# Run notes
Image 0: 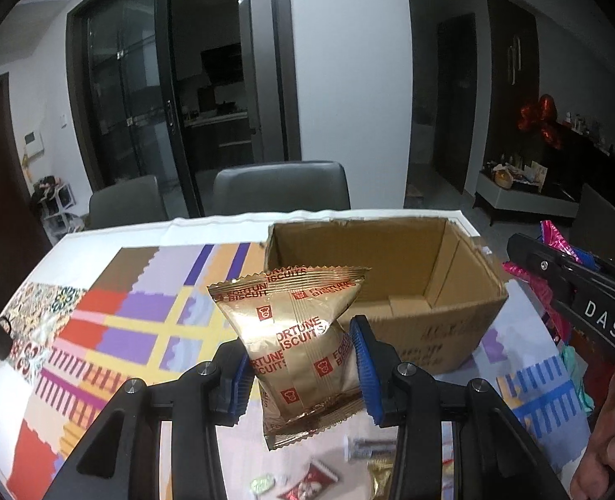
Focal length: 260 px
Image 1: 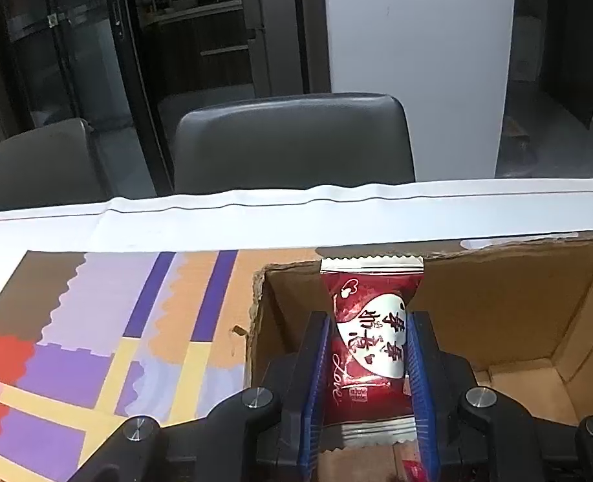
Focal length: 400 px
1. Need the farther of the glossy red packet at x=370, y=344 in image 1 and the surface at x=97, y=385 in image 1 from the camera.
the surface at x=97, y=385 in image 1
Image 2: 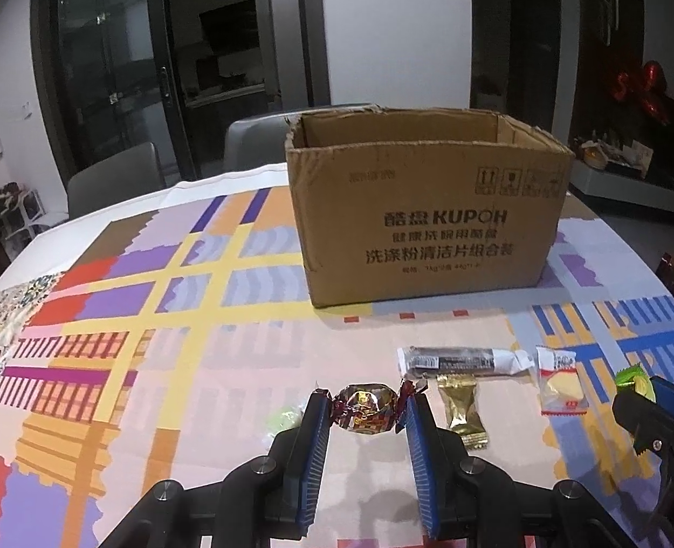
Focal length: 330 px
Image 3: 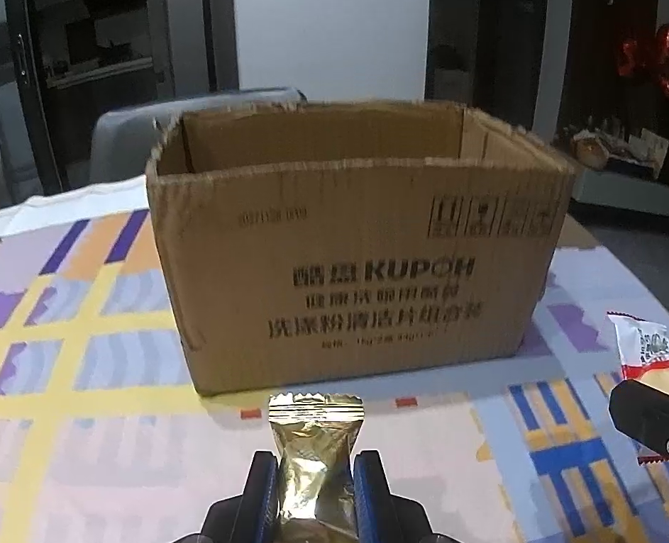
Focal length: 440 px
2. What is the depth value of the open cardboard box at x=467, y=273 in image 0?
259 mm
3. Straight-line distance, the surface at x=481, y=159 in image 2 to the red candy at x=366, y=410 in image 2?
194 mm
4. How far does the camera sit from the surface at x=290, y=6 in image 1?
1142 mm
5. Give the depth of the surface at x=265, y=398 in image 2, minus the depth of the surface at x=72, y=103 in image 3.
-2537 mm
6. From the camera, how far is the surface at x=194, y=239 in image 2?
462 mm
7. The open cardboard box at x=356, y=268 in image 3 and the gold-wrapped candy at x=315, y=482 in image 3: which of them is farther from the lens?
the open cardboard box
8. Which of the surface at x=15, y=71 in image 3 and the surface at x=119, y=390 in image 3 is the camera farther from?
the surface at x=15, y=71 in image 3
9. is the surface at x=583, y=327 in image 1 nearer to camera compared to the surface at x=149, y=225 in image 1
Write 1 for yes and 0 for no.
1
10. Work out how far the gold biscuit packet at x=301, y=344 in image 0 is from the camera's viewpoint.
83 mm
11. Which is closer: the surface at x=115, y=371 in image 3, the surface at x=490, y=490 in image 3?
the surface at x=490, y=490 in image 3
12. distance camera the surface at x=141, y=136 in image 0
1286 mm
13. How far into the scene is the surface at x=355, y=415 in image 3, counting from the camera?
127 mm
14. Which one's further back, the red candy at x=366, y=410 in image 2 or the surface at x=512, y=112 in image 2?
the surface at x=512, y=112 in image 2
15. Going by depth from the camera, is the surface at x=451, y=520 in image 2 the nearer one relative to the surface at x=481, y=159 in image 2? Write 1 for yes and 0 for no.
1
